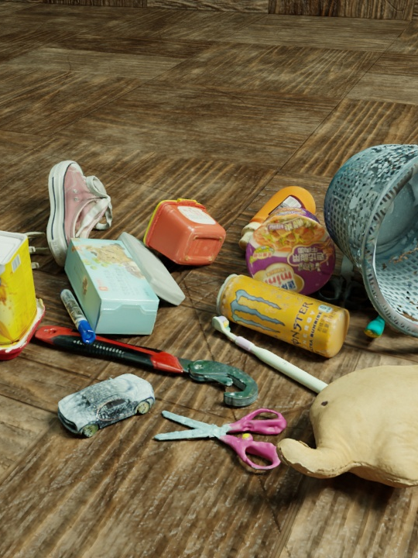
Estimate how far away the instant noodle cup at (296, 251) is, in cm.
93.1
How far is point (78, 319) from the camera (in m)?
0.857
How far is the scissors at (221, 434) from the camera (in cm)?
69.9
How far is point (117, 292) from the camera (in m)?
0.873
